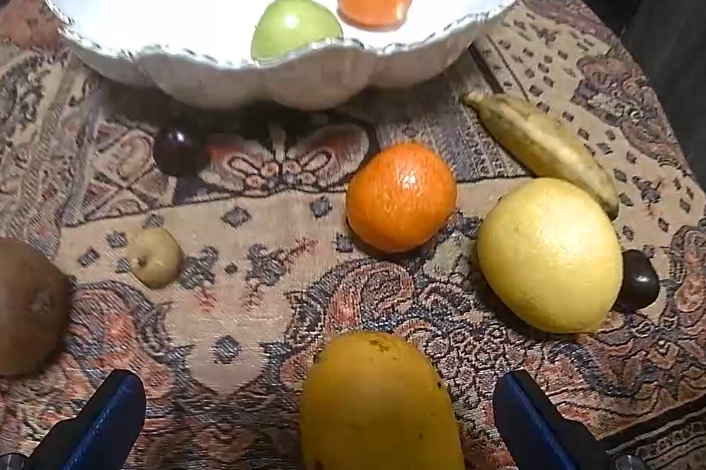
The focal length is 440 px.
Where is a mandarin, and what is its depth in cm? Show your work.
Pixel: (402, 194)
Endpoints: (360, 238), (440, 158)
Size in pixels = √((440 - 360)² + (238 - 158)²) = 113 px
Actual size ≈ 4.3 cm
Depth = focal length · actual size / size in pixels = 440 · 4.3 / 113 = 16.7 cm
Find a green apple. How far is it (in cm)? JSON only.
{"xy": [289, 21], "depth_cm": 19.2}
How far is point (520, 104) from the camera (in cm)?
20.7
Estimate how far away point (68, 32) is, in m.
0.16
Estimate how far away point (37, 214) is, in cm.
18.8
